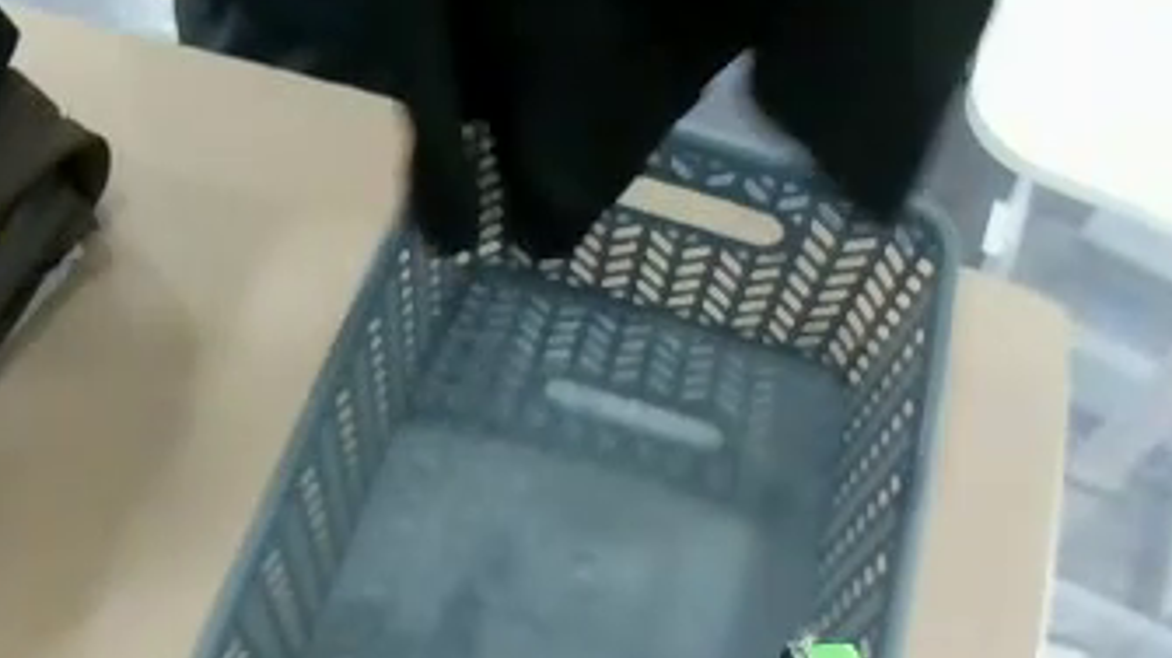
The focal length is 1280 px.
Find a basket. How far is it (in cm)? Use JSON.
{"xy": [589, 481], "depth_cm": 57.5}
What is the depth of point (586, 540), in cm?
56.0
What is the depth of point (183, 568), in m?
0.545
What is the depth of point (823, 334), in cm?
59.2
